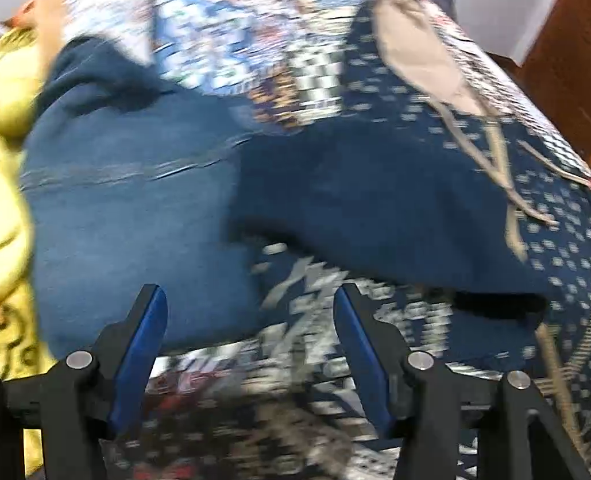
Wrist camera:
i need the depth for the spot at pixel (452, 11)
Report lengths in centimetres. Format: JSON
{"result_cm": 117.5}

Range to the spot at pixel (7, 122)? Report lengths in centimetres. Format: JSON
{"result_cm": 21.0}

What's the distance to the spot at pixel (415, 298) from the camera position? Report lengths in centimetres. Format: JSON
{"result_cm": 22.2}

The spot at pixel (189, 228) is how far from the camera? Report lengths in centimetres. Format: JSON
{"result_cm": 24.9}

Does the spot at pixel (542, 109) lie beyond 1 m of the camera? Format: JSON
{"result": true}

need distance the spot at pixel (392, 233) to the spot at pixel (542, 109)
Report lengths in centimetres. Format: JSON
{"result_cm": 214.7}

